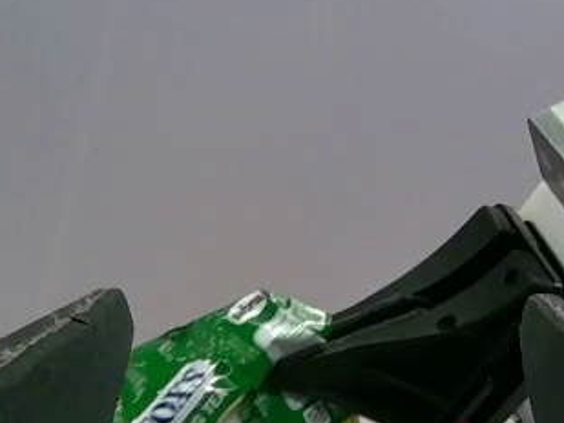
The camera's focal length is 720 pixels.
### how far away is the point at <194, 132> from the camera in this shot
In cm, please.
84.5 cm.

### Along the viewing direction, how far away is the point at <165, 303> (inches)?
37.6 in.

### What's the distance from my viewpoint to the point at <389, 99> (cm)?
88.0 cm.

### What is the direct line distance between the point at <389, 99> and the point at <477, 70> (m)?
0.119 m.

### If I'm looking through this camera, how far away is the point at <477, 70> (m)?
0.887 m.

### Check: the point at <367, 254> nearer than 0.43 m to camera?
No.

